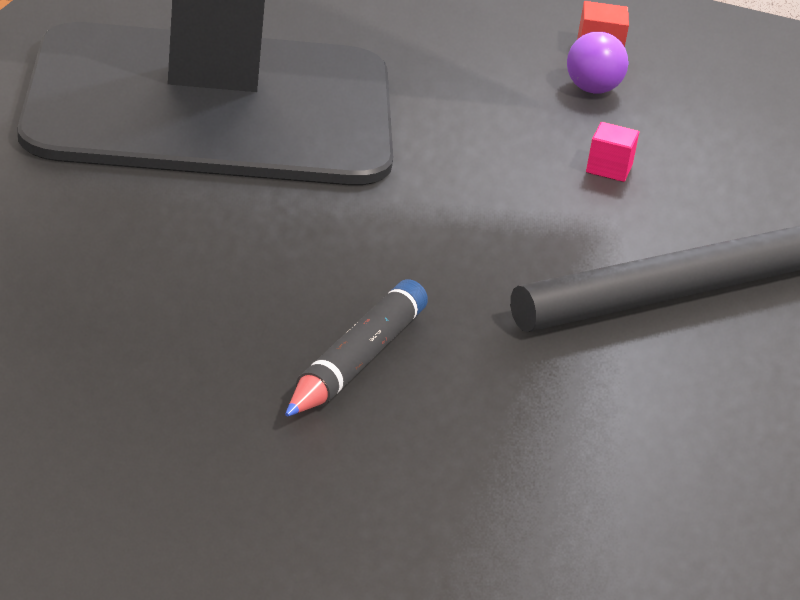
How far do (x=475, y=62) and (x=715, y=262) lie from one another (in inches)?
11.53

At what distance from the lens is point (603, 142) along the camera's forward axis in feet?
3.831

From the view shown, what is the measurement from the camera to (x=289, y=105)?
119.0cm

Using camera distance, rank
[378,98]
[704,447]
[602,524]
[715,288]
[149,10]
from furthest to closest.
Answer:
[149,10]
[378,98]
[715,288]
[704,447]
[602,524]

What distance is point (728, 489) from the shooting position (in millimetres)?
932

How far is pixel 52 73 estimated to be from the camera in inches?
46.82

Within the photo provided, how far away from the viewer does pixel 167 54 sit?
4.032 ft

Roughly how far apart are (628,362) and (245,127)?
29.0 cm

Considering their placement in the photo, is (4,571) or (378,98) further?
(378,98)

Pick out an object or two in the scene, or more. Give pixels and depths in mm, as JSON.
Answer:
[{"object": "marker", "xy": [358, 346], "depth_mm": 966}]

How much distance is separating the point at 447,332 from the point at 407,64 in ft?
1.027

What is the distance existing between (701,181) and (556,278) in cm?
20.0

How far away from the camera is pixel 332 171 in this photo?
1129mm

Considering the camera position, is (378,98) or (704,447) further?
(378,98)

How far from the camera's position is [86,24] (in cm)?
125.1

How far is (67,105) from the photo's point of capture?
115.7 cm

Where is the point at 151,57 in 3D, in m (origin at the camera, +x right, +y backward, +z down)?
(-0.156, -1.223, -0.152)

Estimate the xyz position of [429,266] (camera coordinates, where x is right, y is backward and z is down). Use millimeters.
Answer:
(16, -1071, -18)
